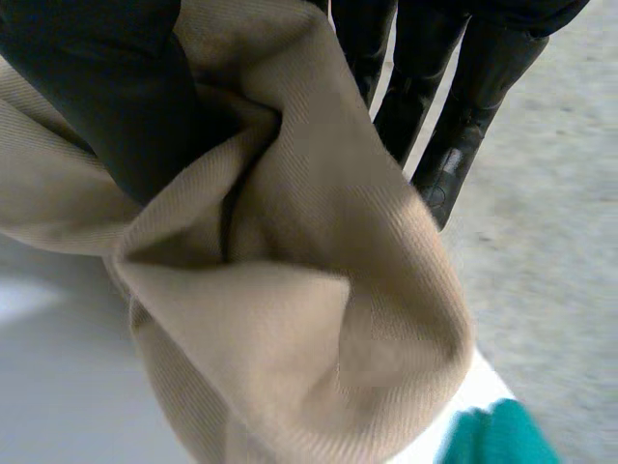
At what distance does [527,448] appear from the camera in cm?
27.4

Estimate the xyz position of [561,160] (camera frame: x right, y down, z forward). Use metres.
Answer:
(0.325, -0.086, 0.479)

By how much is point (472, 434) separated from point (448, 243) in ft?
0.95

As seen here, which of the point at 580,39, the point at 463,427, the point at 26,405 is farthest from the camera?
the point at 580,39

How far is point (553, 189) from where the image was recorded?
48.6 cm

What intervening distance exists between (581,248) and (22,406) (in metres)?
0.57

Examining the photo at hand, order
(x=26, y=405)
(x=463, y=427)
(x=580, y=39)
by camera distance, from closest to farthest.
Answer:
(x=26, y=405), (x=463, y=427), (x=580, y=39)

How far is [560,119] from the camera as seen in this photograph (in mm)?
474

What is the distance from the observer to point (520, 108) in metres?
0.49

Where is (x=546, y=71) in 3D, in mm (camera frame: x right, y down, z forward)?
(303, -198, 474)

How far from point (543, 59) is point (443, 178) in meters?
0.48

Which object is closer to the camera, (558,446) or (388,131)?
(388,131)

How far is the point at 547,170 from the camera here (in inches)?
19.15

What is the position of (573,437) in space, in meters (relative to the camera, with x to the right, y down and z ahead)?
(0.364, 0.283, 0.513)

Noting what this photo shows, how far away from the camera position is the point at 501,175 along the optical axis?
0.51m

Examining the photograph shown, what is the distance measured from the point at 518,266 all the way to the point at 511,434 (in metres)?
0.28

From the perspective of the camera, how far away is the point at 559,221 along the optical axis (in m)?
0.49

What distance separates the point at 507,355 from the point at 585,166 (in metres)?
0.27

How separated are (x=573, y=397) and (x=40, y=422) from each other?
0.61m

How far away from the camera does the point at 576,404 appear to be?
506 millimetres

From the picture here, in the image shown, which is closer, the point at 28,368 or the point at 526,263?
the point at 28,368

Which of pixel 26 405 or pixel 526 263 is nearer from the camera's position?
pixel 26 405

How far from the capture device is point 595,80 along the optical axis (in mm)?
456
